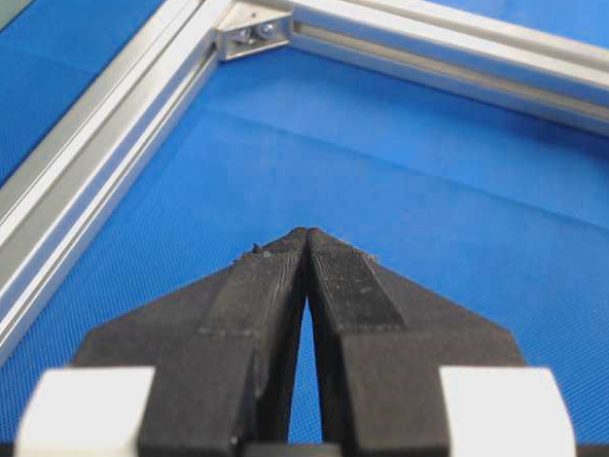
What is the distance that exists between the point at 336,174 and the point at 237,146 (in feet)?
0.158

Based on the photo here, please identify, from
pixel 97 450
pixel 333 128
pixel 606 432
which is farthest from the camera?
pixel 333 128

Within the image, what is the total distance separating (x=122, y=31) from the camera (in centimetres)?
34.8

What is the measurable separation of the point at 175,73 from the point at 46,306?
119mm

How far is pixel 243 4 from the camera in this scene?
0.337 m

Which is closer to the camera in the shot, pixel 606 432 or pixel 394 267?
pixel 606 432

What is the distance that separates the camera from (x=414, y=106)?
32.2 cm

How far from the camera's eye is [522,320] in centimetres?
25.2

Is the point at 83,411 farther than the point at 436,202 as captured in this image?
No

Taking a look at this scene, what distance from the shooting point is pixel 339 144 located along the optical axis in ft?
0.998

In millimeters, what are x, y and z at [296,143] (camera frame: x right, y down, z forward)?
(-4, -39, 303)

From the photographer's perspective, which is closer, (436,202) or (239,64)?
(436,202)

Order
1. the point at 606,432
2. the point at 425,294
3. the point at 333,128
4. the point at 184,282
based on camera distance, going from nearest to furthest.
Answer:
1. the point at 425,294
2. the point at 606,432
3. the point at 184,282
4. the point at 333,128

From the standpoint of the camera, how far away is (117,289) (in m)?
0.251

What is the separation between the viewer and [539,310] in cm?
25.5

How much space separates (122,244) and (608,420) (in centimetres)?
19.3

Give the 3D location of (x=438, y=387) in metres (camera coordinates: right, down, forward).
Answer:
(0.014, 0.016, 0.068)

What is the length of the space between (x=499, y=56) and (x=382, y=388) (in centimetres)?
26.5

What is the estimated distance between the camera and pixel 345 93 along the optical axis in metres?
0.326

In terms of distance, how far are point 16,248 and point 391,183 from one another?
0.509 ft

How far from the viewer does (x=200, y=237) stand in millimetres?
268

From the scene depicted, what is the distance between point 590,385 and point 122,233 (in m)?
0.188

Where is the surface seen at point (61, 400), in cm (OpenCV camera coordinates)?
(-2.5, 1.7, 6.6)
